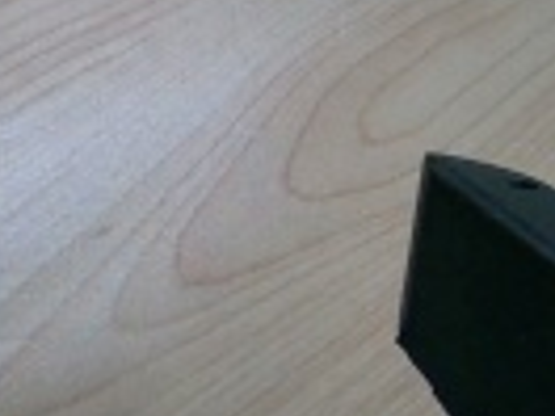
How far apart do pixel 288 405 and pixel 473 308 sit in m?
0.08

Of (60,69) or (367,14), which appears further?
(367,14)

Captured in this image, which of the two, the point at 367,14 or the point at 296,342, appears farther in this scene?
the point at 367,14

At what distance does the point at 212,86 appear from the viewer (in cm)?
18.8

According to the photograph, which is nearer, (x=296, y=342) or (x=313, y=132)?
(x=296, y=342)

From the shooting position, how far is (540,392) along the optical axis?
0.08 metres

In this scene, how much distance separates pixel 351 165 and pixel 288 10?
39 mm

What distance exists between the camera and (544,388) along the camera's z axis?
0.08 meters

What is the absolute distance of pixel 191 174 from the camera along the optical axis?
0.579 ft

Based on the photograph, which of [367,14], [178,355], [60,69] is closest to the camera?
[178,355]

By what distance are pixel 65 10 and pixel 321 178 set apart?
6.3 cm

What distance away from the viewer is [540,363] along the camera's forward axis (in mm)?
79

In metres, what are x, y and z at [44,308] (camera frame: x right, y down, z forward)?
(-0.040, 0.018, 0.155)

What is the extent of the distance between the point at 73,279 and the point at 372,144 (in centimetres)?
6.8

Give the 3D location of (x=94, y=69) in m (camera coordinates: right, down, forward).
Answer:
(-0.037, -0.028, 0.182)

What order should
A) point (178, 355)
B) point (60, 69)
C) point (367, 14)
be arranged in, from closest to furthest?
point (178, 355) < point (60, 69) < point (367, 14)

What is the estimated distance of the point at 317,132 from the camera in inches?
7.48

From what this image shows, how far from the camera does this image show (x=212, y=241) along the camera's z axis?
0.17m

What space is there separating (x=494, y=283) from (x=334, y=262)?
0.309ft

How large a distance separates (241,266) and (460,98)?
65 mm

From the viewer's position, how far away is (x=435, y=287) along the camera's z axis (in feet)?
0.30

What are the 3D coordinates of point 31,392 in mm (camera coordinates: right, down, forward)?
(-40, 31, 147)

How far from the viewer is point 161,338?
0.522 ft
